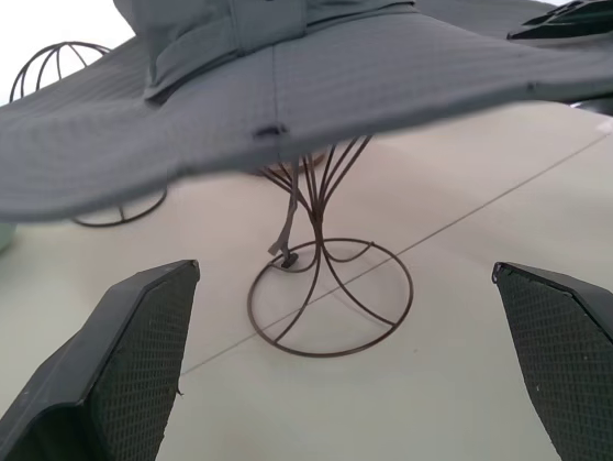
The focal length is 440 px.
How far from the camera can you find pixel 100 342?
64 millimetres

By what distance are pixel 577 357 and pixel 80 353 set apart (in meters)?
0.078

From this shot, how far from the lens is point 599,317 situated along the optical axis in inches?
2.68

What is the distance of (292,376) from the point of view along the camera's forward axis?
336 millimetres

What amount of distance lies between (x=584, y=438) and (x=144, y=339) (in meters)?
0.074

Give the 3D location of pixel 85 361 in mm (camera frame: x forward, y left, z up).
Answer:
(61, 31, -19)

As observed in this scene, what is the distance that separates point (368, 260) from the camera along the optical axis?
1.430 ft

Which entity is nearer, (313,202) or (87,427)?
(87,427)

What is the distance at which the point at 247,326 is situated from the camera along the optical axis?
0.380 meters

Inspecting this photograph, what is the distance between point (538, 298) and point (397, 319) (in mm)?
299

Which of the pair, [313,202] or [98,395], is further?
[313,202]

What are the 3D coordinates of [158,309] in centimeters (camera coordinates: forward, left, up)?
(7.8, 2.7, -1.4)

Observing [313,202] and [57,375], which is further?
[313,202]

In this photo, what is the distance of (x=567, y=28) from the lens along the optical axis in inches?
9.05

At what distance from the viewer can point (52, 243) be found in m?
0.505

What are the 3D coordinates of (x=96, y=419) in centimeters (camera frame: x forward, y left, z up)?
(5.7, 2.8, -2.5)

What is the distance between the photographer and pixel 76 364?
60 mm

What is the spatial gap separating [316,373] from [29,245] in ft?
1.266

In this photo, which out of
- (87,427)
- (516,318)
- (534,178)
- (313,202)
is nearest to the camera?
(87,427)

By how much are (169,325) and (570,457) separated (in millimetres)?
75

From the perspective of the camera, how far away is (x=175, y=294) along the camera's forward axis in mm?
86

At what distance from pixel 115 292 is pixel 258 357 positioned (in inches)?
11.50

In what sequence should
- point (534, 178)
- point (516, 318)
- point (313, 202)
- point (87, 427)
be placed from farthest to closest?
1. point (534, 178)
2. point (313, 202)
3. point (516, 318)
4. point (87, 427)
